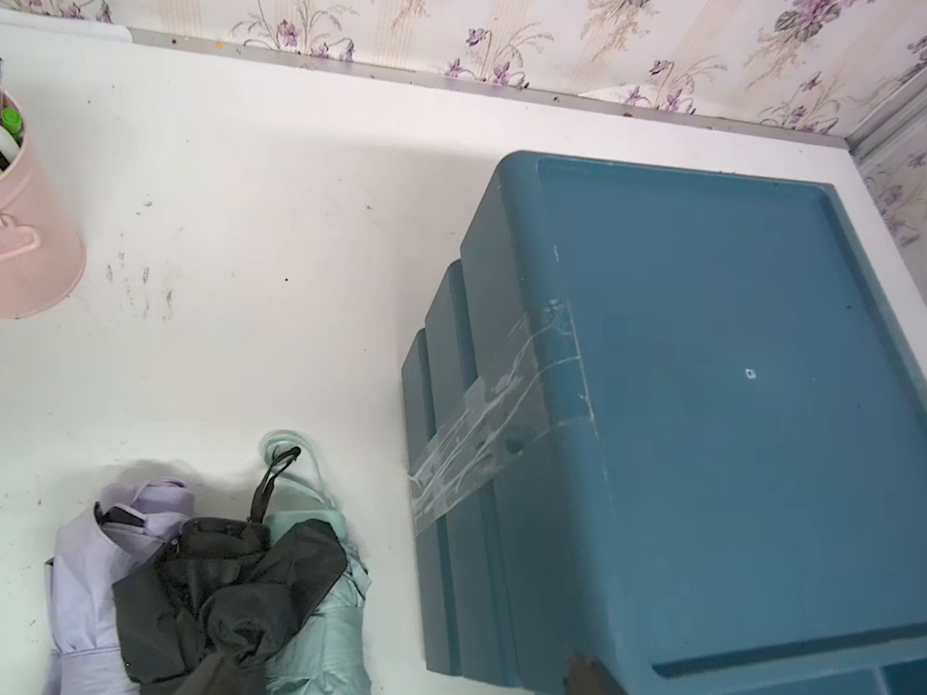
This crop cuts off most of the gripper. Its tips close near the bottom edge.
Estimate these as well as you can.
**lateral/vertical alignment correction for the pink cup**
Lining the jaws up with the pink cup requires a translation of 24.7 cm to the left and 0.8 cm up.

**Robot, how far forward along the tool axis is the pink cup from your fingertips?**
Depth-wise, along the approach, the pink cup lies in front of the fingers by 26.3 cm.

